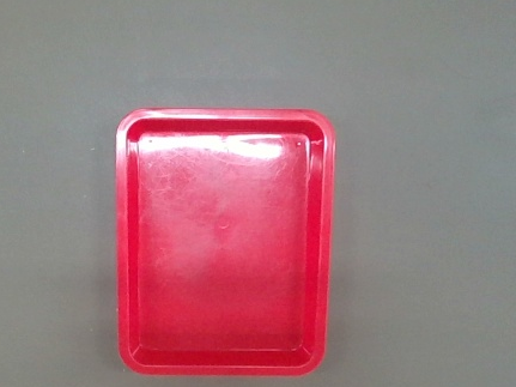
### Could you tell me the width of the tray? Answer in a sentence.
Width-wise, the tray comes in at 10.5 inches.

### How far away from the viewer does the tray sit? Answer in a sentence.
Looking through the camera, the tray is about 23.7 inches away.

